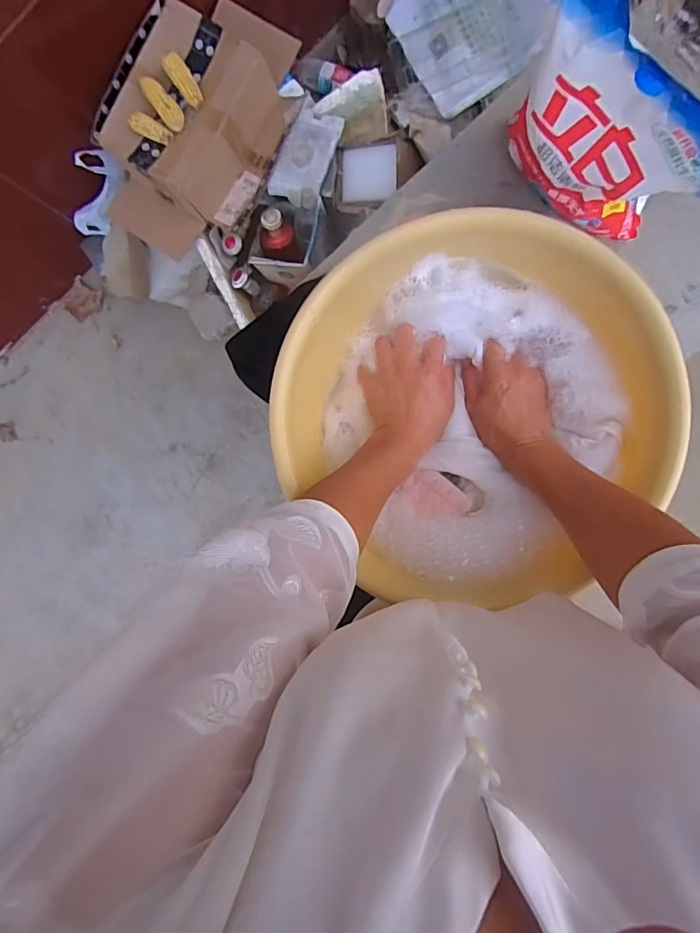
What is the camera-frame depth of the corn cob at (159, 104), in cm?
106.6
